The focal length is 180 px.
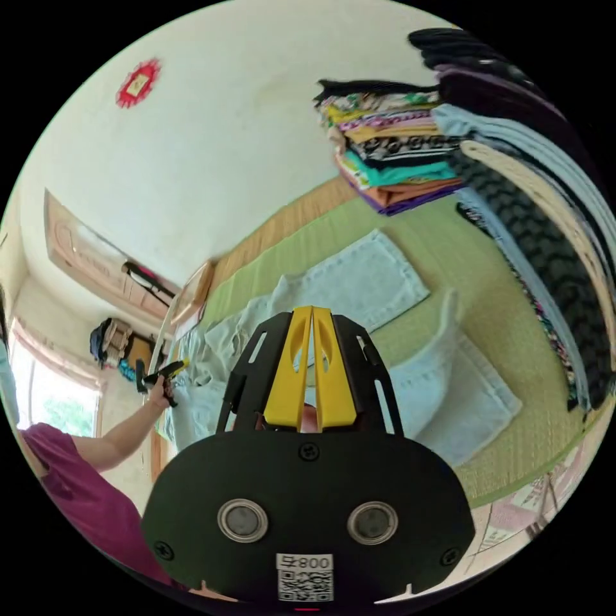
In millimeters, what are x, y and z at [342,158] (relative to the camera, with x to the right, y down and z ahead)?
(109, -531, 481)

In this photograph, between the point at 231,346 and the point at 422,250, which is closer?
the point at 422,250

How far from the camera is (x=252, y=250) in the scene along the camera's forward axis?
2.504 feet

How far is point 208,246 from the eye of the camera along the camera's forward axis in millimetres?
927

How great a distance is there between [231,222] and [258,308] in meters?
0.61

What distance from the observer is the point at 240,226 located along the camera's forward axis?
0.85 meters

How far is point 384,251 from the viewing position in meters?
0.36

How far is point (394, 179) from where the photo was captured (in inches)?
12.11

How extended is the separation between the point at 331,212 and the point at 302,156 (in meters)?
0.34

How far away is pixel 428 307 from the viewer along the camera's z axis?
0.26 metres

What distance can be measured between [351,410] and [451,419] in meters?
0.22

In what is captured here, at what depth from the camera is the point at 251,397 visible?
65 mm

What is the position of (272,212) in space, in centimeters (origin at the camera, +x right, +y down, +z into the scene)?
(-19.5, -50.3, 81.1)

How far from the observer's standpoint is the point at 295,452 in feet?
0.14

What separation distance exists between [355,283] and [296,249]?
0.905ft

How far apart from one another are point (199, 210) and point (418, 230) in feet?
3.19

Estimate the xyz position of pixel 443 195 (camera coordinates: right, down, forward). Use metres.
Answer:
(0.334, -0.297, 0.322)

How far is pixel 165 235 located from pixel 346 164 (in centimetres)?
104.5

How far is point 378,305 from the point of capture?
0.32m

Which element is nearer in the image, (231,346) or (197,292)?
(231,346)

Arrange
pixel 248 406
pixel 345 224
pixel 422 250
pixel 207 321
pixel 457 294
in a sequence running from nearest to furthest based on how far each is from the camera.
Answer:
pixel 248 406 → pixel 457 294 → pixel 422 250 → pixel 345 224 → pixel 207 321

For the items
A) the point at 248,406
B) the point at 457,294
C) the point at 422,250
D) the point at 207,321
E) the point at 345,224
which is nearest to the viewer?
the point at 248,406

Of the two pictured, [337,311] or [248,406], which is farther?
[337,311]
